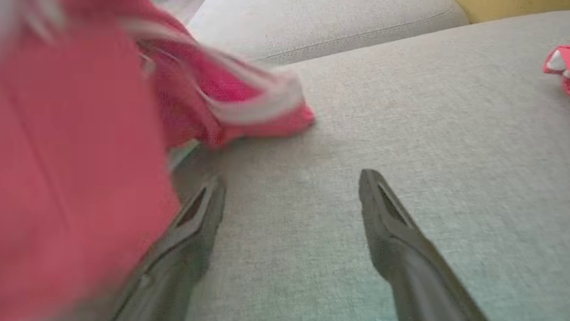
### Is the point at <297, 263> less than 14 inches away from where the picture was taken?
yes

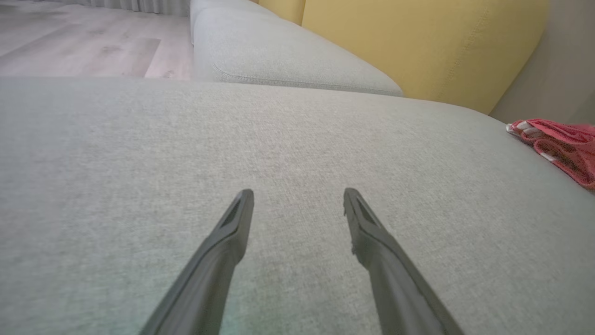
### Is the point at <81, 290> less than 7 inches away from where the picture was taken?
yes

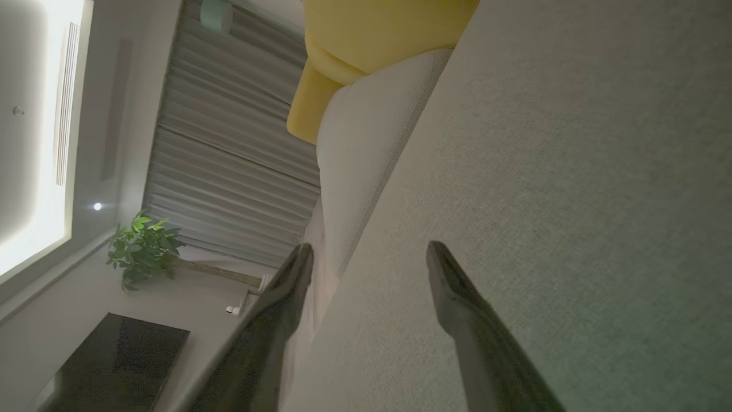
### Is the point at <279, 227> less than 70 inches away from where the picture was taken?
no

